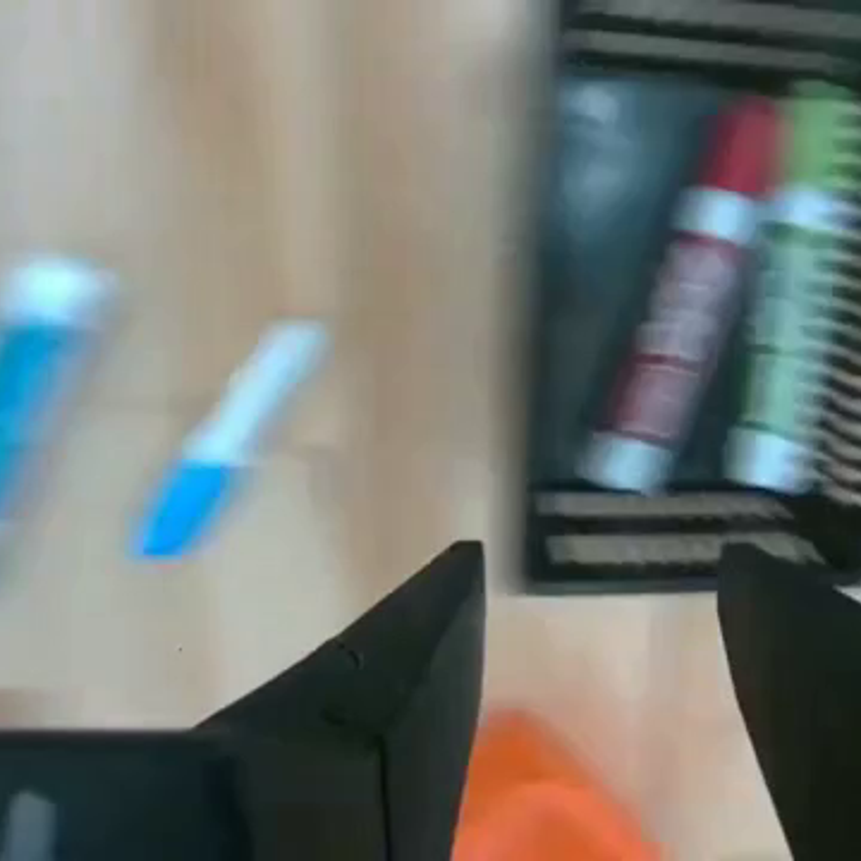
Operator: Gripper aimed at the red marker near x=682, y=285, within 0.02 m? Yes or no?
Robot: No
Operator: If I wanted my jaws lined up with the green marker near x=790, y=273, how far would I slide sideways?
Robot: Right 0.067 m
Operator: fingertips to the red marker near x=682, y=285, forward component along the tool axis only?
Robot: 0.130 m
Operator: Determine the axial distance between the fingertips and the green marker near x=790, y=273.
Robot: 0.137 m
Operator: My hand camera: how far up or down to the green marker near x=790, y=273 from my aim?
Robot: Up 0.019 m
